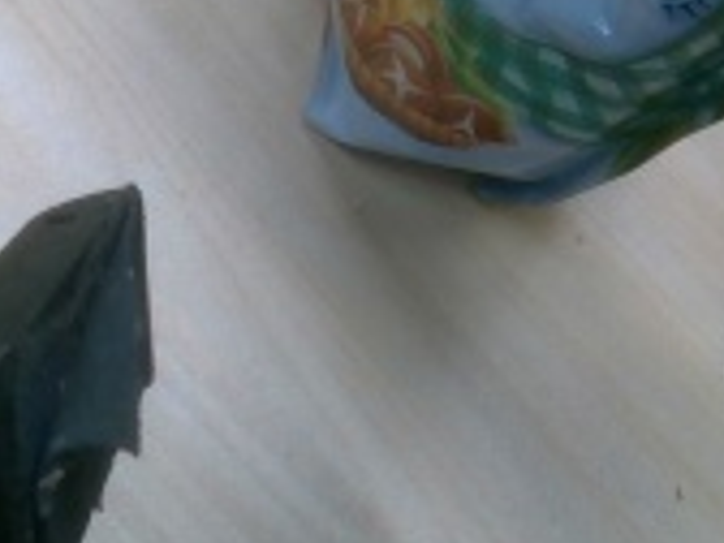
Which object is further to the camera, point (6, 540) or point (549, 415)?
point (549, 415)

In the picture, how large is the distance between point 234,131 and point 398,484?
0.229 ft

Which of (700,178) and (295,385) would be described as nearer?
(295,385)

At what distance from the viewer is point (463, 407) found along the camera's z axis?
16.7 centimetres

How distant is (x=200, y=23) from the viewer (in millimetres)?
180

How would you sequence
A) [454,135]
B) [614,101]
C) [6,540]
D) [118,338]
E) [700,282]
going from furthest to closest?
[700,282]
[454,135]
[614,101]
[118,338]
[6,540]

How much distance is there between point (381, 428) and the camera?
0.528ft

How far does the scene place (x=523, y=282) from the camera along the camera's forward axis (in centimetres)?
18.1

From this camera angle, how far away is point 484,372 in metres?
0.171

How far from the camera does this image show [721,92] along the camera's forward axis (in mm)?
120

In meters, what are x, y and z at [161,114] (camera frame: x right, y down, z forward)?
(-0.037, -0.029, 0.169)

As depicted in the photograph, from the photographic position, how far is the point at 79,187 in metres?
0.159

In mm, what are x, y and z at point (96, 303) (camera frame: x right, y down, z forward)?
(-23, 3, 81)

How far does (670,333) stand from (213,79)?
0.102 m

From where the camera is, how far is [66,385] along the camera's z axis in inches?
2.86

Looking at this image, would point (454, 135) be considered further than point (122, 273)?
Yes

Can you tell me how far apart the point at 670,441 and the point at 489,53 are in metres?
0.085

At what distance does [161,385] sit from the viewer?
0.497 feet

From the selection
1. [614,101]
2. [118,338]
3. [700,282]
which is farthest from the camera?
[700,282]

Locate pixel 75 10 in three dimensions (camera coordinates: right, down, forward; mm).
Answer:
(-54, -49, 172)

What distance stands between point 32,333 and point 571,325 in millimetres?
130

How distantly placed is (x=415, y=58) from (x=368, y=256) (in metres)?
0.041
